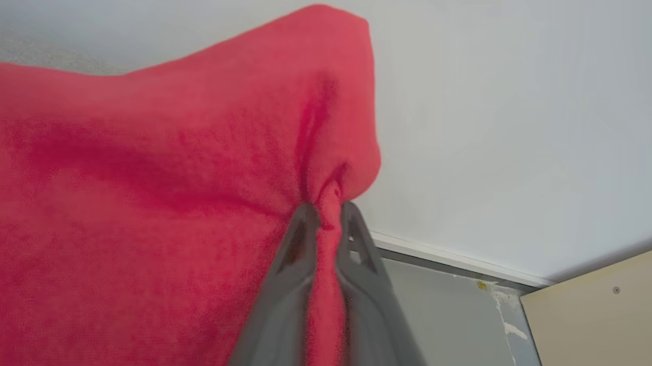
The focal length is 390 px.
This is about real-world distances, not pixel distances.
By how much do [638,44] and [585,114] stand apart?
0.281ft

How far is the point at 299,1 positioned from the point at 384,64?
0.095 m

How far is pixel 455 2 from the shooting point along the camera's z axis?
1.062ft

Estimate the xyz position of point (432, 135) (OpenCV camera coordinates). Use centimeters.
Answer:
(11.9, -5.3, 43.6)

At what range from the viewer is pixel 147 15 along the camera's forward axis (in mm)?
319

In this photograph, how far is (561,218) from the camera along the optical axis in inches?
22.83

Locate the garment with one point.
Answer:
(70,221)

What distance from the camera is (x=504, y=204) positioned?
21.16 inches

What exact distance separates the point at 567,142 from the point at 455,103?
0.162 meters

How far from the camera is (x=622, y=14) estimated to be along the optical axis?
1.100ft

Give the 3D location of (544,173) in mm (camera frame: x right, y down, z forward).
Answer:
(283, -12, 494)

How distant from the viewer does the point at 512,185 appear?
509 mm

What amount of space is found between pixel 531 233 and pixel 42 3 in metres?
0.655

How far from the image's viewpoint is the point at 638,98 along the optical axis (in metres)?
0.406

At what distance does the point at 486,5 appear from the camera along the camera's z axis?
1.069ft

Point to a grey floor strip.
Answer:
(460, 332)
